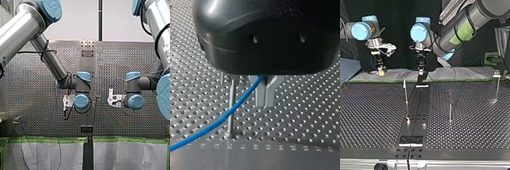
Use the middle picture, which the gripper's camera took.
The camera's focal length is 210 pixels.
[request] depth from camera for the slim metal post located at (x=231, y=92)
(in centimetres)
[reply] Approximately 28.3 centimetres
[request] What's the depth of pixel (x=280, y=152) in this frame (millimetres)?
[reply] Approximately 328 millimetres
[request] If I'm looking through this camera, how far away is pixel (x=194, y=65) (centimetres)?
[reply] Approximately 47.1 centimetres
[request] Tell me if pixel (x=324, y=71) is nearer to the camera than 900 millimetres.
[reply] Yes
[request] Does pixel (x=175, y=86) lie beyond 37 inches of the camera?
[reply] No
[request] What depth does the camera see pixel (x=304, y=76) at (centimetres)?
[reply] Approximately 48.7 centimetres
